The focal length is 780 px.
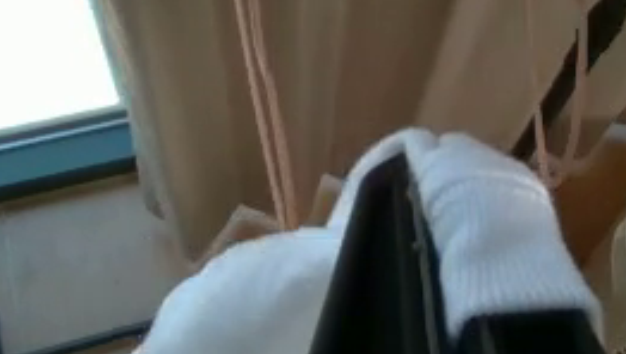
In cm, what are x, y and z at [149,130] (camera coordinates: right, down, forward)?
(-21.2, -6.0, 104.6)

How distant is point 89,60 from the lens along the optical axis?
4.182 ft

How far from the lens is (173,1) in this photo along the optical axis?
0.831 meters

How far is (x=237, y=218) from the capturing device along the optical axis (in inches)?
53.40

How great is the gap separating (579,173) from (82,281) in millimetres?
959

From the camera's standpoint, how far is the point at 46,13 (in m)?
1.158

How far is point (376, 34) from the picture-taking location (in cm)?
103.1

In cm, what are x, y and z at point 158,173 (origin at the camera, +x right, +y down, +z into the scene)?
(-22.2, -0.5, 116.1)

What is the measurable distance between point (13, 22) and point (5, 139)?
283 mm

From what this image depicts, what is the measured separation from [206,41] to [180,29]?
0.043 meters

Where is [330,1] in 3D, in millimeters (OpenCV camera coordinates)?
(21, -196, 886)

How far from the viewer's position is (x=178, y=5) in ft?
2.739

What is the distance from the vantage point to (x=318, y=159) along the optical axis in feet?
3.887

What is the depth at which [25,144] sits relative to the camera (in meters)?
1.372

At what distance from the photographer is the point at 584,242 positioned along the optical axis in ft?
4.831

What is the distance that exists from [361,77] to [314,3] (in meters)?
0.251
